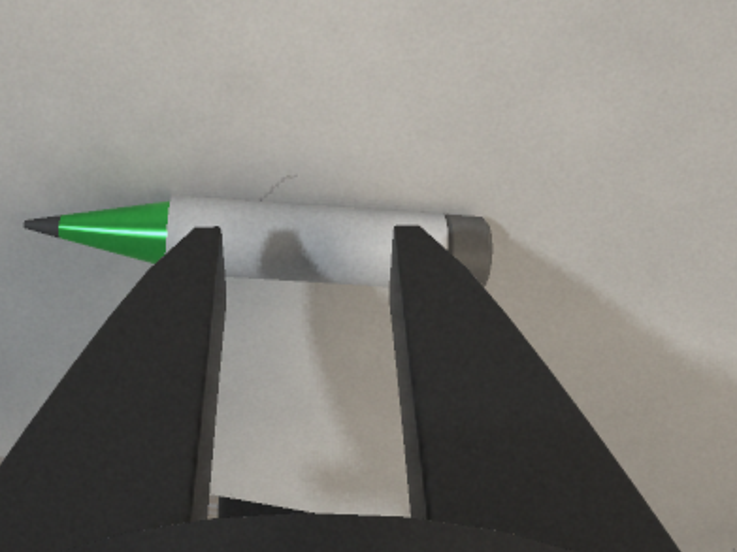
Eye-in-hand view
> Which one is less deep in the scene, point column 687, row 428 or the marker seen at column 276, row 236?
The marker seen at column 276, row 236, by the look of it.
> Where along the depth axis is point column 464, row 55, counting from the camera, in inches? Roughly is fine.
Maybe 6 inches.
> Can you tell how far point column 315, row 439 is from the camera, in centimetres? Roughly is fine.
23 centimetres, roughly.
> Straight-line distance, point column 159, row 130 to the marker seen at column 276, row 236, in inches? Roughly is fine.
About 1 inch, straight-line.
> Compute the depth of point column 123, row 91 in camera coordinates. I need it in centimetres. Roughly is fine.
17 centimetres.
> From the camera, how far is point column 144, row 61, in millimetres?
161 millimetres from the camera.
